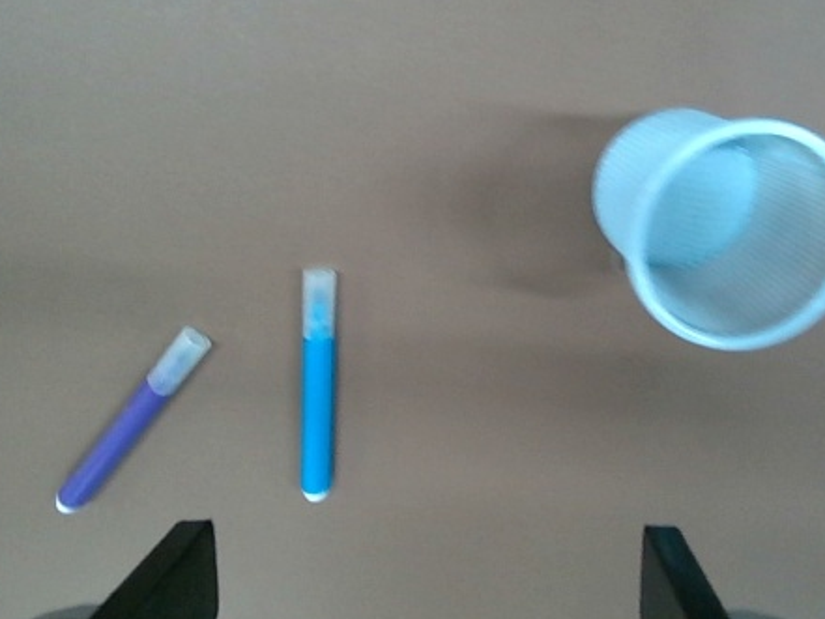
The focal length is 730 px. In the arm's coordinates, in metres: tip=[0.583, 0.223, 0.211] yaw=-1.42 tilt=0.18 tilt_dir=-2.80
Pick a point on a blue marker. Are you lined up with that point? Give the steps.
Blue marker: pixel (317, 281)
Spot straight below the gripper: (444, 273)
Error right in the picture ≈ -0.065 m
Error up in the picture ≈ -0.002 m
Picture right, in the arm's axes = (cos(yaw), sin(yaw)) = (cos(-1.42), sin(-1.42)) = (0.150, -0.989)
Picture up, in the arm's axes = (-sin(yaw), cos(yaw)) = (0.989, 0.150)
Move = error right × picture right + error up × picture up = -0.065 × (0.150, -0.989) + (-0.002) × (0.989, 0.150) = (-0.012, 0.064) m
Target = tip + move = (0.583, 0.223) + (-0.012, 0.064) = (0.571, 0.287) m
Distance to move = √((-0.012)² + 0.064²) = 0.065 m
Lined up (within 0.02 m)? 0.065 ≥ 0.02, so no
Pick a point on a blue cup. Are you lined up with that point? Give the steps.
Blue cup: pixel (736, 219)
Spot straight below the gripper: (444, 273)
Error right in the picture ≈ 0.148 m
Error up in the picture ≈ 0.026 m
Picture right, in the arm's axes = (cos(yaw), sin(yaw)) = (cos(-1.42), sin(-1.42)) = (0.150, -0.989)
Picture up, in the arm's axes = (-sin(yaw), cos(yaw)) = (0.989, 0.150)
Move = error right × picture right + error up × picture up = 0.148 × (0.150, -0.989) + 0.026 × (0.989, 0.150) = (0.048, -0.142) m
Target = tip + move = (0.583, 0.223) + (0.048, -0.142) = (0.631, 0.081) m
Distance to move = √(0.048² + (-0.142)²) = 0.150 m
Lined up (within 0.02 m)? 0.150 ≥ 0.02, so no
